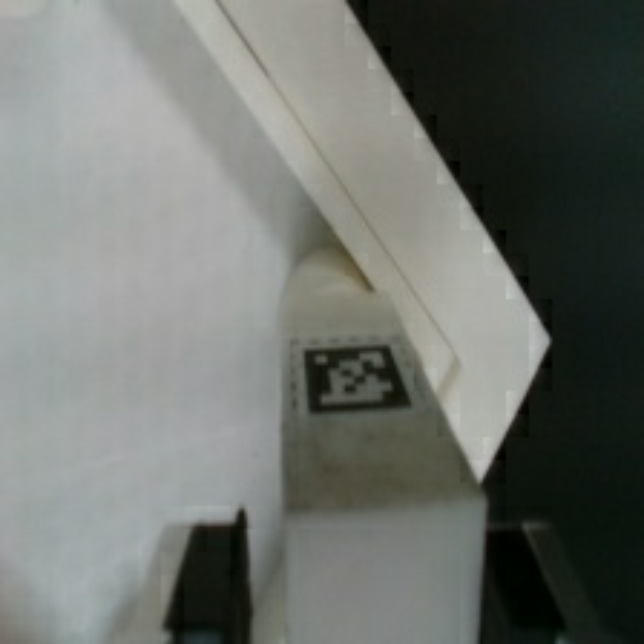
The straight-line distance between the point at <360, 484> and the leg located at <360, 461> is 0.4 centimeters.
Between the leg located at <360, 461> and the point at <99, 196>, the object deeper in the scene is the point at <99, 196>.
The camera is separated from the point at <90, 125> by 13.9 centimeters.
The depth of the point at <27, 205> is 14.1 centimeters.
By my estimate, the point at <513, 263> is 16.4 centimeters from the camera.
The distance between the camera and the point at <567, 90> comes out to 15.6 centimeters.
